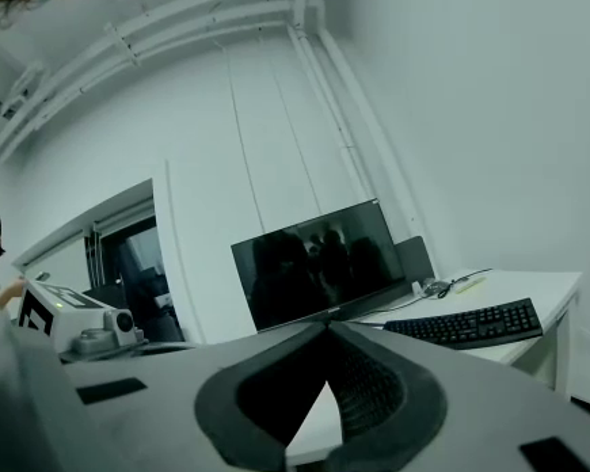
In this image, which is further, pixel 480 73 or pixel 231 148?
pixel 231 148

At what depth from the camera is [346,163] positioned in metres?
0.992

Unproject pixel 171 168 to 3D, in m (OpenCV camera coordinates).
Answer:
(-0.756, -0.393, 1.138)

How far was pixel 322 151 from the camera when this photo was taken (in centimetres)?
109.9

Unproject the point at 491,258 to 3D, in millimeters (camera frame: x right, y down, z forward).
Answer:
(850, 112, 655)

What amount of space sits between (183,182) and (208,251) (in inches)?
17.10

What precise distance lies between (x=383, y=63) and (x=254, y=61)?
2.986 feet

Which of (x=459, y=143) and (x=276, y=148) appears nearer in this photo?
(x=459, y=143)

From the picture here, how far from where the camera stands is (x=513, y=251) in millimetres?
531

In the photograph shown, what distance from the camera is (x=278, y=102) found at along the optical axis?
1.154m

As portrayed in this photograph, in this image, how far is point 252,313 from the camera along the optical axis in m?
0.797

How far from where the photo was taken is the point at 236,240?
1.066 metres

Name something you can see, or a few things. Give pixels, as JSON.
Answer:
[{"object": "keyboard", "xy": [467, 323]}]

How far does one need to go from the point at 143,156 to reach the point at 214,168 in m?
0.563

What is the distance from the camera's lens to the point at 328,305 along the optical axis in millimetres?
768

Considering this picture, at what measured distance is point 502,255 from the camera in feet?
1.941

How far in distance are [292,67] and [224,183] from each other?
961mm
